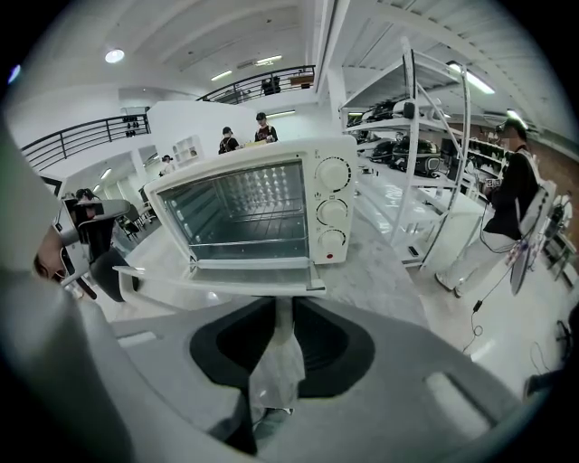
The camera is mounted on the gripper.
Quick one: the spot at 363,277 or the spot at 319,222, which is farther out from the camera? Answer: That's the spot at 363,277.
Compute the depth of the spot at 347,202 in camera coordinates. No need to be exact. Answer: It's 21cm away.
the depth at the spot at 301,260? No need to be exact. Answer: About 30cm.
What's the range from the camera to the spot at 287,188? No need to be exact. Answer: The depth is 45cm.
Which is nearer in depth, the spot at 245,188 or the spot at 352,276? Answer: Looks like the spot at 352,276.
